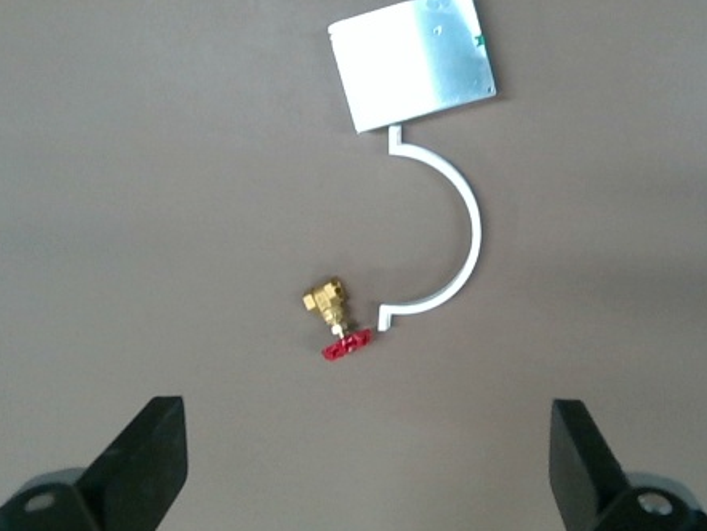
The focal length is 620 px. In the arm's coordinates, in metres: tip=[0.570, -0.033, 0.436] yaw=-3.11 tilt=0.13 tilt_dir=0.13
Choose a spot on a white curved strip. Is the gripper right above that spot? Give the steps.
White curved strip: pixel (395, 147)
Spot straight below the gripper: (456, 216)
Error right in the picture ~ -0.054 m
Error up in the picture ~ 0.068 m
Picture right, in the arm's axes = (cos(yaw), sin(yaw)) = (cos(-3.11), sin(-3.11)) = (-1.000, -0.032)
Picture up, in the arm's axes = (-sin(yaw), cos(yaw)) = (0.032, -1.000)
Move = error right * picture right + error up * picture up = -0.054 * (-1.000, -0.032) + 0.068 * (0.032, -1.000) = (0.056, -0.066) m
Goal = tip + move = (0.570, -0.033) + (0.056, -0.066) = (0.626, -0.099) m
Length of the move = sqrt(0.056**2 + (-0.066)**2) = 0.087 m
Lined up (within 0.02 m)? 0.087 >= 0.02, so no
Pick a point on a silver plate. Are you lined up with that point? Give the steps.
Silver plate: pixel (410, 56)
Spot straight below the gripper: (456, 216)
Error right in the picture ~ -0.036 m
Error up in the picture ~ 0.148 m
Picture right, in the arm's axes = (cos(yaw), sin(yaw)) = (cos(-3.11), sin(-3.11)) = (-1.000, -0.032)
Picture up, in the arm's axes = (-sin(yaw), cos(yaw)) = (0.032, -1.000)
Move = error right * picture right + error up * picture up = -0.036 * (-1.000, -0.032) + 0.148 * (0.032, -1.000) = (0.041, -0.147) m
Goal = tip + move = (0.570, -0.033) + (0.041, -0.147) = (0.611, -0.180) m
Length of the move = sqrt(0.041**2 + (-0.147)**2) = 0.153 m
Lined up (within 0.02 m)? 0.153 >= 0.02, so no
